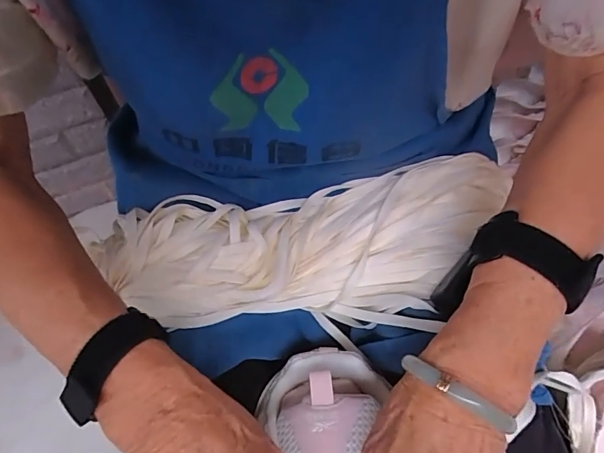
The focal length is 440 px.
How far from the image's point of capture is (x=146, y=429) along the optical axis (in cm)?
22.5

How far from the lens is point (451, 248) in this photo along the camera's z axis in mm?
337

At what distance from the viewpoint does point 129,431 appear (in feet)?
0.75

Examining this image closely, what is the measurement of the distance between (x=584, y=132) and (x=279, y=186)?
0.21 meters

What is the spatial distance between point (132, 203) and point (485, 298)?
30.2cm

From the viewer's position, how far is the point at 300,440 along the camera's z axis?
288mm

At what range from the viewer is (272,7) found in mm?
249

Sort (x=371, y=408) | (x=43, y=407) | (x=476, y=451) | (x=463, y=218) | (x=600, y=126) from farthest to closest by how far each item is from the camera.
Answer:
(x=43, y=407) → (x=463, y=218) → (x=371, y=408) → (x=600, y=126) → (x=476, y=451)

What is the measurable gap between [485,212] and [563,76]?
120 millimetres

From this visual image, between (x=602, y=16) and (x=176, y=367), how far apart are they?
0.953 feet

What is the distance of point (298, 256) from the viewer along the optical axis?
1.154ft

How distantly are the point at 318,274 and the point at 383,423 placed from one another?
5.25 inches

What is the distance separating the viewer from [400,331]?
0.34 m

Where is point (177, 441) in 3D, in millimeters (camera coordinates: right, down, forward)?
(-63, 108, 221)

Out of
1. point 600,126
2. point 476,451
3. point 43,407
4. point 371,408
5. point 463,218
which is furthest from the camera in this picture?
point 43,407

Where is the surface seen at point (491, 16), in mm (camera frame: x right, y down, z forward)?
(118, -131, 274)

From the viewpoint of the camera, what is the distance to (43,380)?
76.0 cm

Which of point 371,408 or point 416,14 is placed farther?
point 371,408

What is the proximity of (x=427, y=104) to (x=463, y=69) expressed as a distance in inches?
1.39

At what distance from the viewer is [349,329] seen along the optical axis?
38.8 centimetres

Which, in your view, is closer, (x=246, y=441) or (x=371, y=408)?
(x=246, y=441)

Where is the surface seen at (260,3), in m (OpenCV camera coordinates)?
(-0.023, -0.126, 0.247)

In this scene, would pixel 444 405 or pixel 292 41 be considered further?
pixel 292 41
